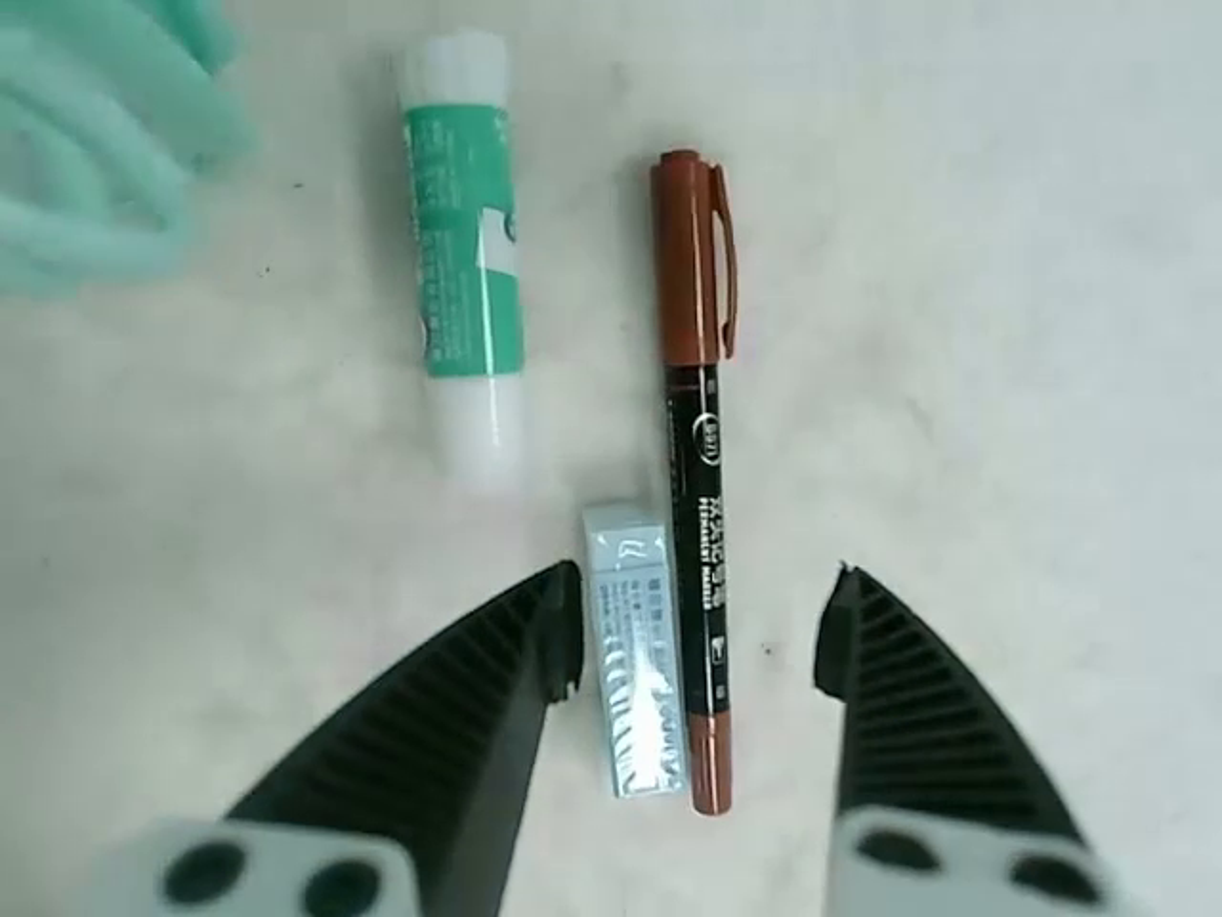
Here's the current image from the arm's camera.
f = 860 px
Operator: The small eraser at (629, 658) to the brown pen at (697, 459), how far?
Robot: 1.7 inches
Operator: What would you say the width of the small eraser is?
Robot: 0.6 inches
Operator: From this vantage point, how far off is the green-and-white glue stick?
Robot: 6.3 inches
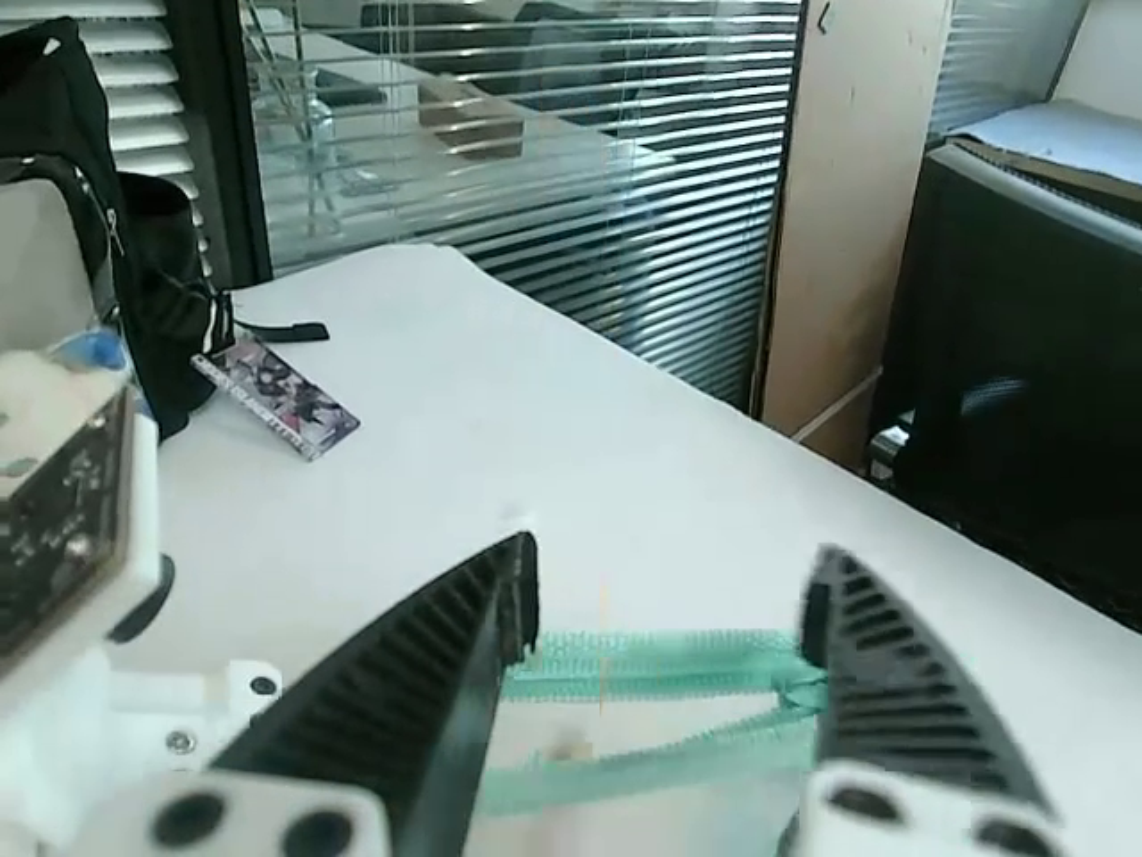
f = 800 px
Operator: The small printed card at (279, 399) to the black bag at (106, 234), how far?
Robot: 5.4 inches
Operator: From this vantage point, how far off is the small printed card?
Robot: 20.4 inches
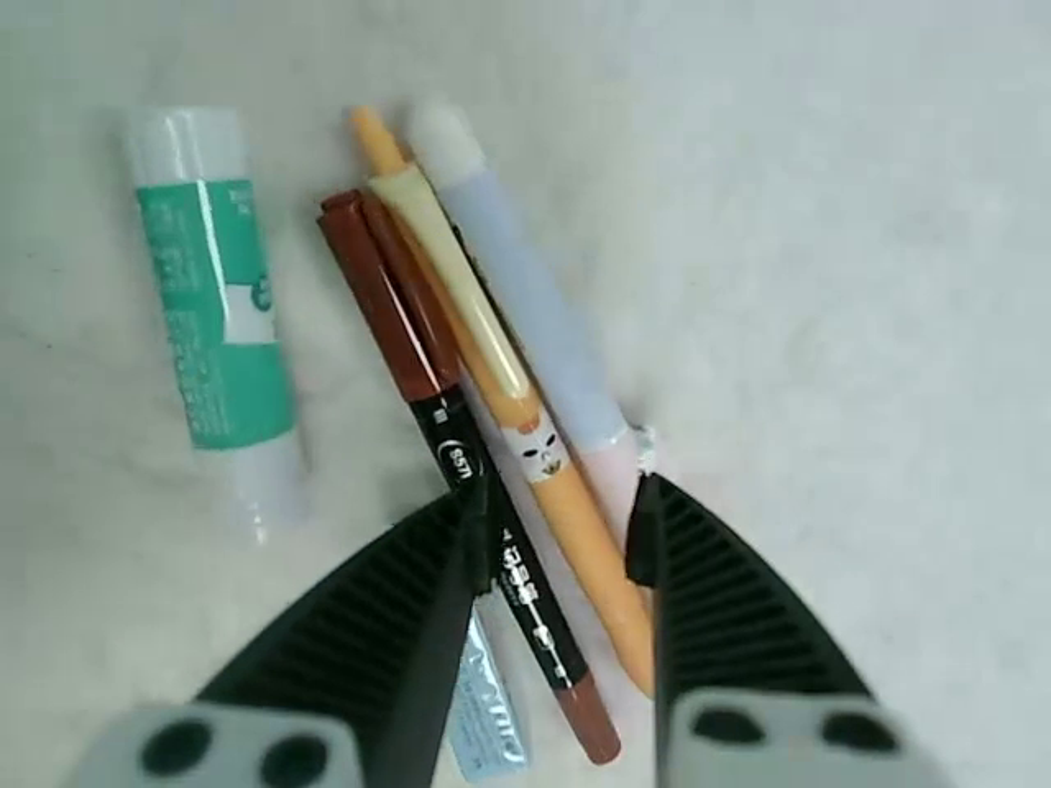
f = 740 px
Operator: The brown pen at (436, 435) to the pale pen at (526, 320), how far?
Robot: 1.2 inches
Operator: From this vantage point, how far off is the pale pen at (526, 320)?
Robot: 6.1 inches
